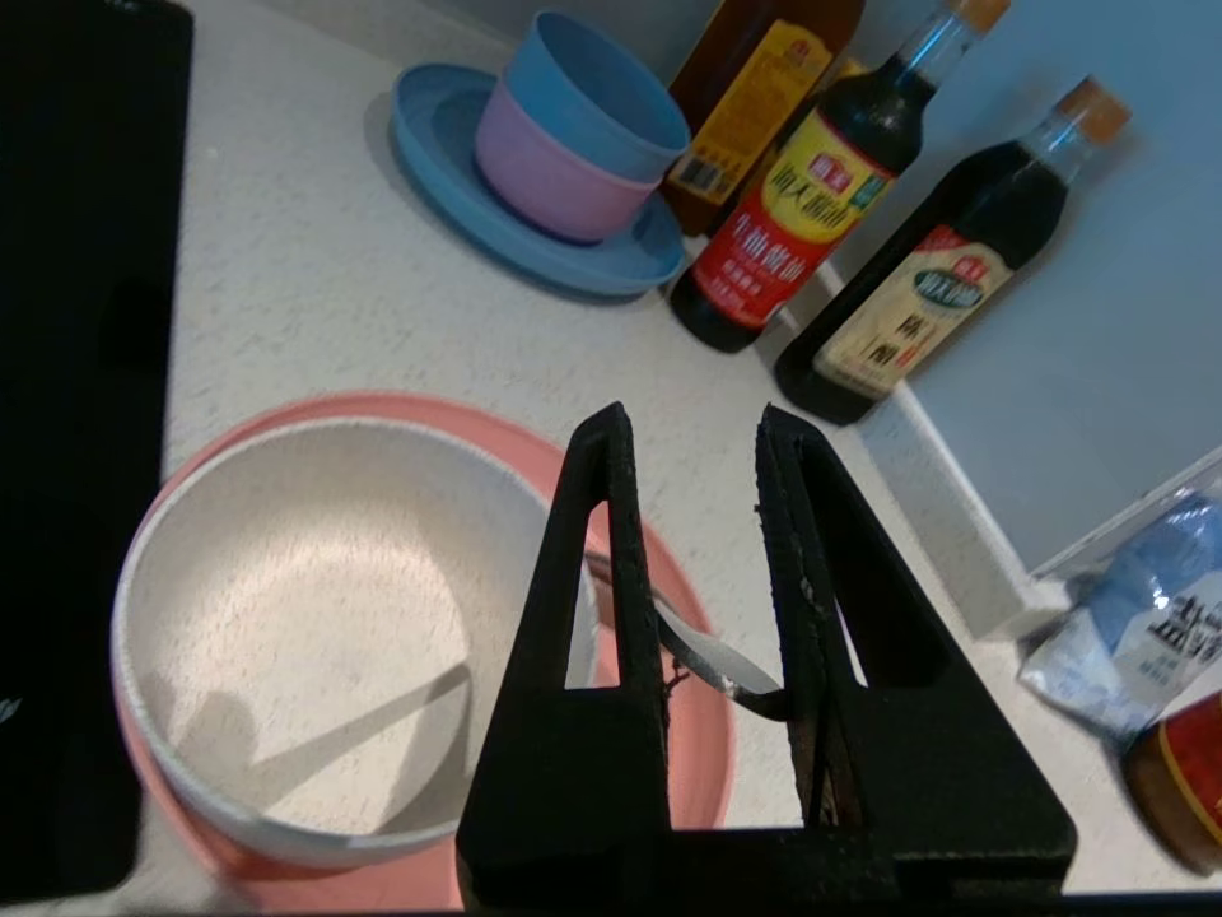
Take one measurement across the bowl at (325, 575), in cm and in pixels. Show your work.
Physical size ≈ 12.7 cm
Endpoints: (245, 846), (373, 418)
Apparent size = √((373 - 245)² + (846 - 418)²) = 447 px
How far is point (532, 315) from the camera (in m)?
0.441
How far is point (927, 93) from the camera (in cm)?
44.1
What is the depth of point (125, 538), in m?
0.240
